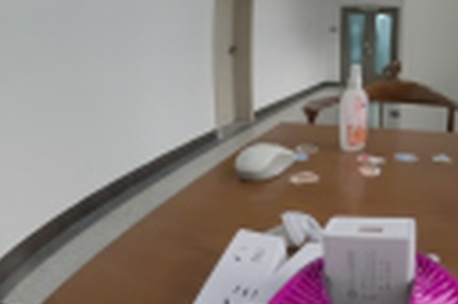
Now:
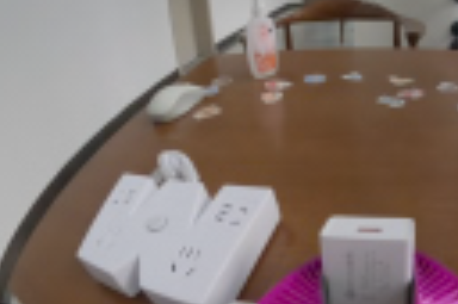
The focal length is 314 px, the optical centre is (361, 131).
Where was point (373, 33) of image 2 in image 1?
[424, 118]
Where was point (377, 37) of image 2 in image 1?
[428, 122]
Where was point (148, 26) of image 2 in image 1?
[191, 81]
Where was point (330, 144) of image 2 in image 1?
[447, 220]
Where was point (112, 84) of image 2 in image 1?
[149, 129]
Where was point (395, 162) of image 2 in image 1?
out of view
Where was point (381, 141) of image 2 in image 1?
out of view
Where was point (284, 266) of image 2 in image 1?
out of view
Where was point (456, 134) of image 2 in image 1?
out of view
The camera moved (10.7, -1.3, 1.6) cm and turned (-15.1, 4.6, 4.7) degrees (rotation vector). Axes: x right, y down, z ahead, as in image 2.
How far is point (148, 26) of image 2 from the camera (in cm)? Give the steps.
Match in image 1: (191, 81)
Lens distortion: too large to triangulate
Depth: about 217.8 cm
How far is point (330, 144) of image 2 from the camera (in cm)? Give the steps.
Match in image 1: (447, 220)
Lens distortion: too large to triangulate
Depth: about 34.0 cm
